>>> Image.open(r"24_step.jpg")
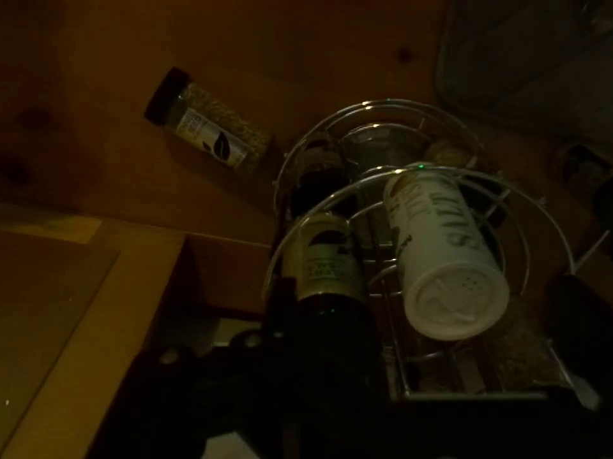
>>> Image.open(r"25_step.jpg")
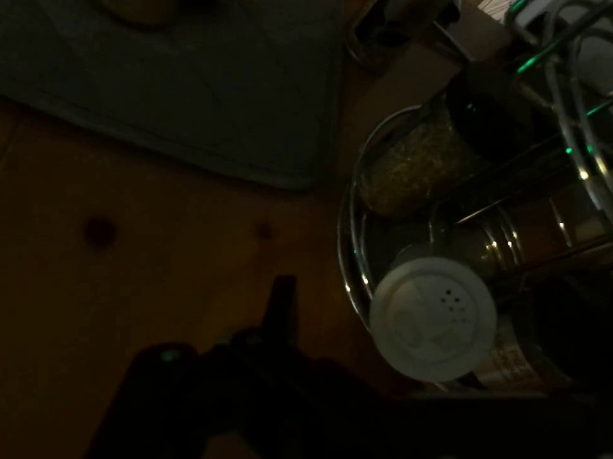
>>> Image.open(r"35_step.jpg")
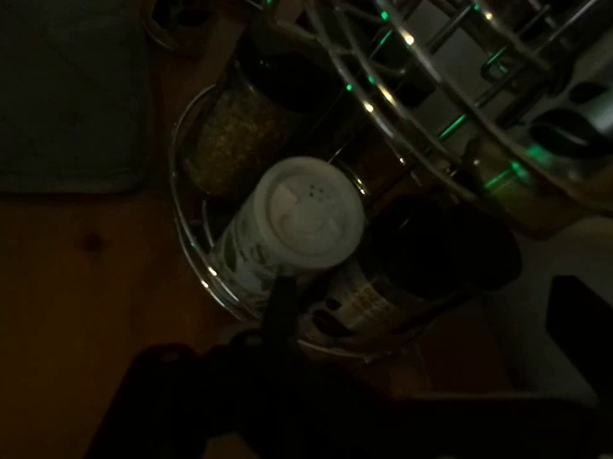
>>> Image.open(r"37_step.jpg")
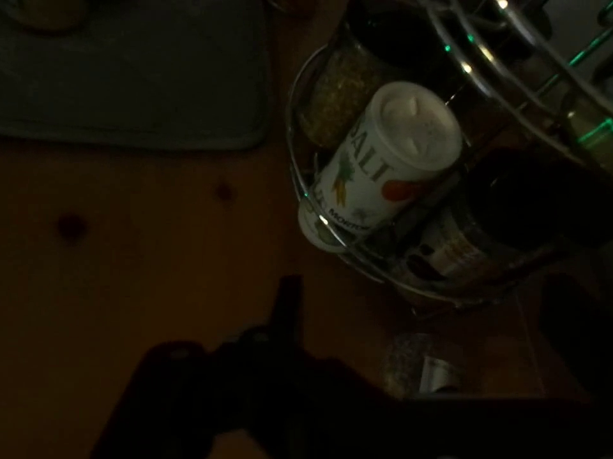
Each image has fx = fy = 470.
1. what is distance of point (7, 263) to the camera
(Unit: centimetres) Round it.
21 centimetres
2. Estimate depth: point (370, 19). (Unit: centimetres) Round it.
20 centimetres
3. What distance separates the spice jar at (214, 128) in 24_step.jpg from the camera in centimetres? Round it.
35 centimetres
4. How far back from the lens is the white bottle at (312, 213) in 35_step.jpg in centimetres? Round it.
18 centimetres
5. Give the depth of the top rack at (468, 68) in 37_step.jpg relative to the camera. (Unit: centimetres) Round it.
14 centimetres
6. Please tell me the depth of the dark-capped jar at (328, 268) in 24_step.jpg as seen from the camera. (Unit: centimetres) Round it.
21 centimetres
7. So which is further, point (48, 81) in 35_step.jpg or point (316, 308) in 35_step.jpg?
Point (48, 81) in 35_step.jpg
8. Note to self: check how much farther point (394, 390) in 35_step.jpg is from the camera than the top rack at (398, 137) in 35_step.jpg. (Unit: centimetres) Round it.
14 centimetres
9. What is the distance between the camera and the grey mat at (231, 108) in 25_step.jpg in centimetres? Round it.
26 centimetres
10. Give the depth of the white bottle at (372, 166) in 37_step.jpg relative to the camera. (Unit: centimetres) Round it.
19 centimetres
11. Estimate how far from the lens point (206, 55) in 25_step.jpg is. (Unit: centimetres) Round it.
26 centimetres
